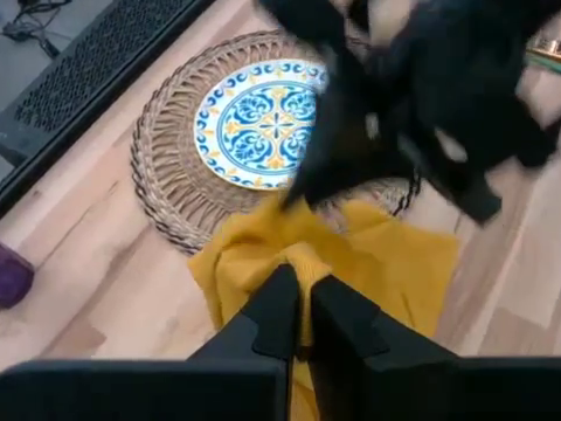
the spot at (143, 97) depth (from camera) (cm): 54
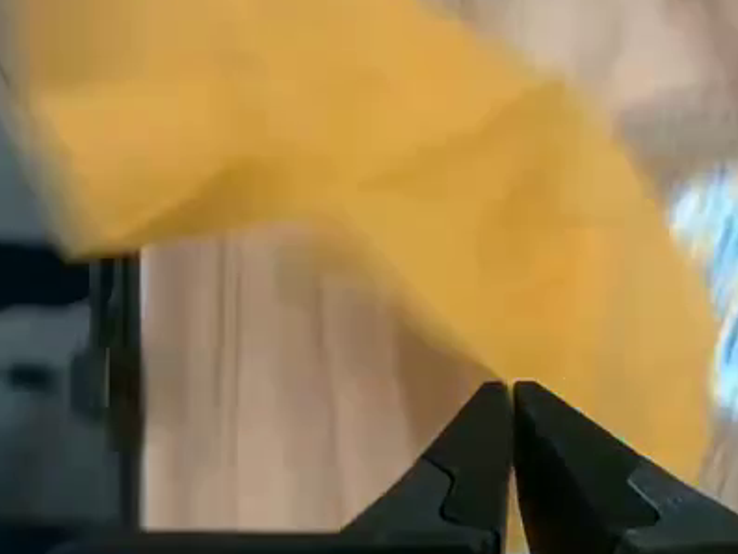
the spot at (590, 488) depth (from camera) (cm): 6
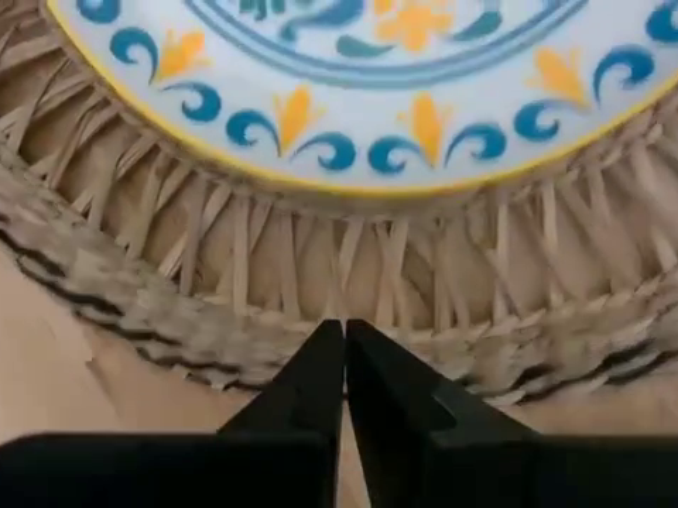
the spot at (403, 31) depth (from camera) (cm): 14
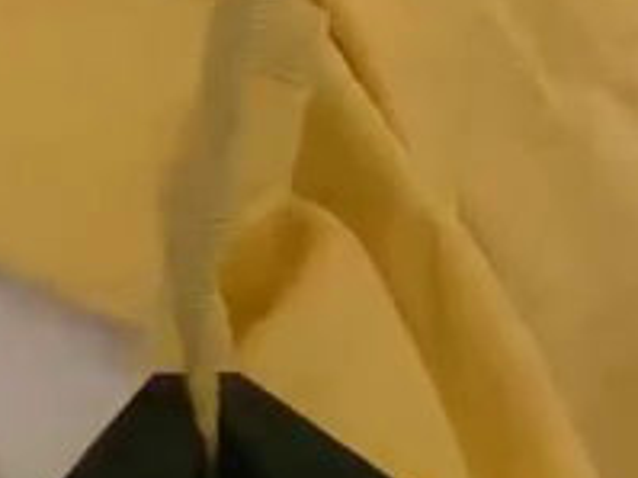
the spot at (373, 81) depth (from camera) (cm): 28
